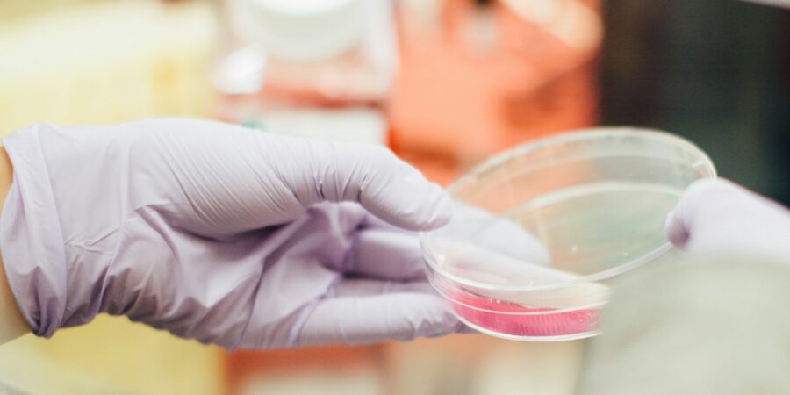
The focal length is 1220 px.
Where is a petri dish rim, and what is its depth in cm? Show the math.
Pixel: (551, 142)
Edge pixels: (425, 258), (699, 147)
Size in pixels = √((699 - 425)² + (258 - 147)²) = 296 px
Real size ≈ 9.8 cm
Distance = focal length · real size / size in pixels = 1220 · 9.8 / 296 = 40.4 cm
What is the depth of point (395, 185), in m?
0.363
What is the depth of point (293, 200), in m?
0.365
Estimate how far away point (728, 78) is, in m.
0.512
